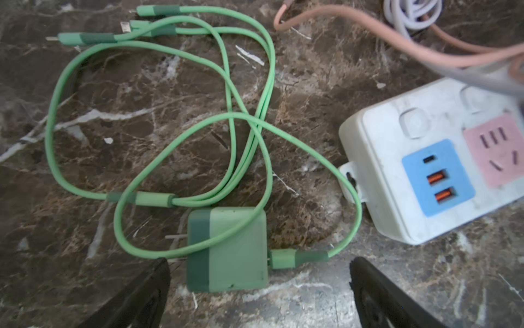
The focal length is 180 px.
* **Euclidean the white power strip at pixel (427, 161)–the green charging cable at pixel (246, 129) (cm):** 11
